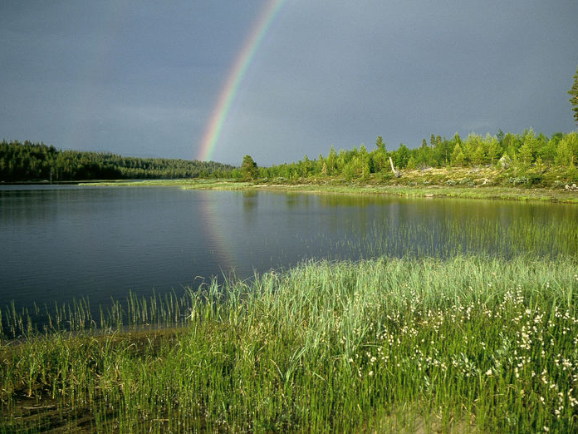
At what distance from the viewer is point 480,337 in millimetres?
5336

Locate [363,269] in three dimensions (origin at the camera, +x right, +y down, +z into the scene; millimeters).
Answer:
(1923, 1362, 10085)

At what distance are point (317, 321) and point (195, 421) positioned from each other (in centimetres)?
243

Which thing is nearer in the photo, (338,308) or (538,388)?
(538,388)

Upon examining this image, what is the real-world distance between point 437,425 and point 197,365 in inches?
124

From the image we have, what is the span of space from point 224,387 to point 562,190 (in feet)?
167

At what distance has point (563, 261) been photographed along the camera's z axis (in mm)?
11876

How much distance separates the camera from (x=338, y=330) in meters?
6.01

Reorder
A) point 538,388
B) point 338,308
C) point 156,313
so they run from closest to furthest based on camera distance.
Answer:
point 538,388, point 338,308, point 156,313

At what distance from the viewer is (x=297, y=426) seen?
4.46 m

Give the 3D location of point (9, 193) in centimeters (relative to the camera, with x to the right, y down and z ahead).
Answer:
(-5011, -424, 7257)

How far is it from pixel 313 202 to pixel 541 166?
1555 inches

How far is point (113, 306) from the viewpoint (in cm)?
992

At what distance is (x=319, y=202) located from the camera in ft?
154

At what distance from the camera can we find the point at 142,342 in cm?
720

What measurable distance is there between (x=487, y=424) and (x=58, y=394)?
5420 mm

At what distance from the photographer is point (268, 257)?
16150mm

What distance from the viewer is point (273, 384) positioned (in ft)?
17.0

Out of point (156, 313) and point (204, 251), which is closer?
point (156, 313)

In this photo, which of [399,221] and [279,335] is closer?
[279,335]

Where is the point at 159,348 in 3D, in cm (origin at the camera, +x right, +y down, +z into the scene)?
(-225, 229, 692)

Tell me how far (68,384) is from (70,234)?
1976 cm

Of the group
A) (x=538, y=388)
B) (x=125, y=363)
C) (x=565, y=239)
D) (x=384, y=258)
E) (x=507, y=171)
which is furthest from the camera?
(x=507, y=171)
